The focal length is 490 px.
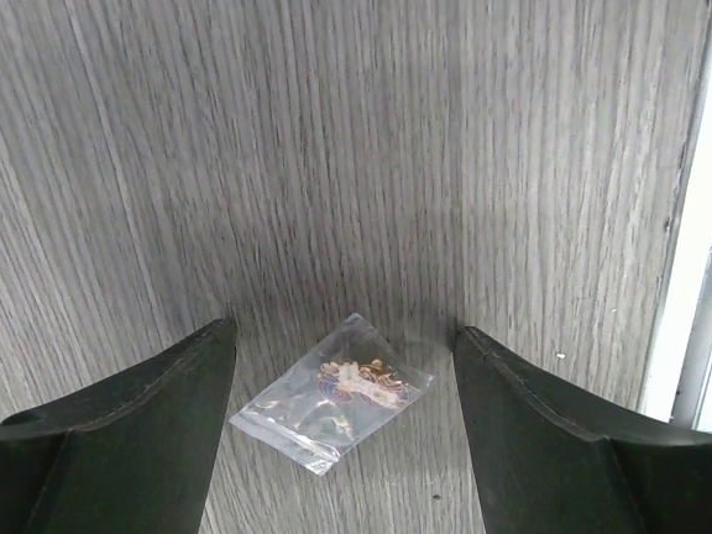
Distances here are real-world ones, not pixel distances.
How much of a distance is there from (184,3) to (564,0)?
92 millimetres

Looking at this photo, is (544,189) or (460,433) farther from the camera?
(460,433)

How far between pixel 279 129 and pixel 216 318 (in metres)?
0.06

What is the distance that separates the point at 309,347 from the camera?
153 mm

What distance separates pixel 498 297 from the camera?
146 mm

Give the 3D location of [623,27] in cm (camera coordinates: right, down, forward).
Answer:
(6.6, -5.9, 11.9)

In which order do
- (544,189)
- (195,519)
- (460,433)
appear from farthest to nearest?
(460,433) → (544,189) → (195,519)

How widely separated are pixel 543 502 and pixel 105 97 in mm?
136

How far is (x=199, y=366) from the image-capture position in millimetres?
113

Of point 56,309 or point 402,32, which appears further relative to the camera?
point 56,309

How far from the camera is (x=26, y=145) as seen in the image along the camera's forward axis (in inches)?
5.13

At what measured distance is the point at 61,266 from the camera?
143mm

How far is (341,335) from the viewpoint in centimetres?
15.1

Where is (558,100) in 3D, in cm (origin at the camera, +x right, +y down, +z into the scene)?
(5.2, -4.3, 12.5)

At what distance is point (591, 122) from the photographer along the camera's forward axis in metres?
0.13

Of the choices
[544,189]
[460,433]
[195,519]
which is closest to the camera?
[195,519]

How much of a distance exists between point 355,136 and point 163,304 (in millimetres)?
77

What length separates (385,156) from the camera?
0.430 ft

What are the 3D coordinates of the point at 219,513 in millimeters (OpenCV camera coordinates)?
(-52, 94, 181)

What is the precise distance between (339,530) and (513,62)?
0.17 metres

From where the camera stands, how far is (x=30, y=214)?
0.14m

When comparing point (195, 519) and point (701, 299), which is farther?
point (701, 299)

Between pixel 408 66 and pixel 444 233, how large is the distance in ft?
0.15
